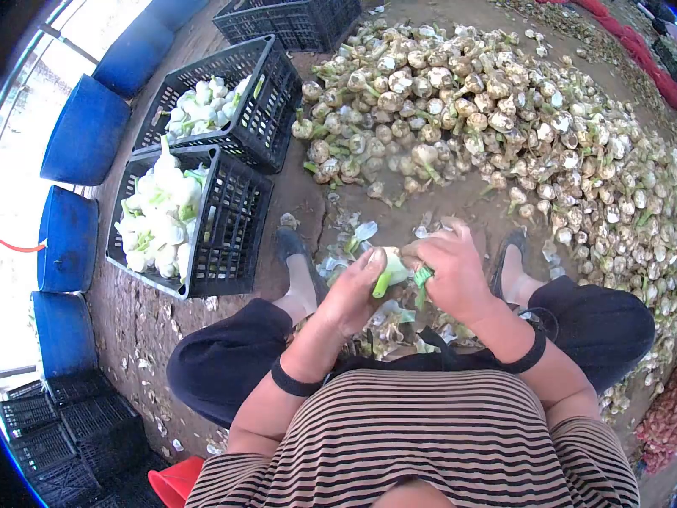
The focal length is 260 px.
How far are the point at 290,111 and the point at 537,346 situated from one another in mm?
719

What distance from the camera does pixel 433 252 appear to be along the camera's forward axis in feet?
0.857

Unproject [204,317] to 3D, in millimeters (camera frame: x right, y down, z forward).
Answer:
(-395, 182, 675)

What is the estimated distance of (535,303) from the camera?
1.423 ft

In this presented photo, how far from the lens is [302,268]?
0.623 meters

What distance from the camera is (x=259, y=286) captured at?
62.7 centimetres

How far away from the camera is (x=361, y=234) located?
67.5 cm

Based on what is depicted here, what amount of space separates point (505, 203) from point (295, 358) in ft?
2.226

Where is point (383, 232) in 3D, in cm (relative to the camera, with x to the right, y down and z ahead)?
(12.3, -5.8, 70.2)

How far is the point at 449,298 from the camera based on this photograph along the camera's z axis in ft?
0.816

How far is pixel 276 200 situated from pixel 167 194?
0.276 meters

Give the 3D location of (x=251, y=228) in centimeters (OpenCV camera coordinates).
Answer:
(-21.1, -6.1, 60.4)

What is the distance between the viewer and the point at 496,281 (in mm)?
558

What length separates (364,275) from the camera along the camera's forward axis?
29.9cm

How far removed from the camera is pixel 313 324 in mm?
297

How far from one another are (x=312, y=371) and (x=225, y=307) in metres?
0.448
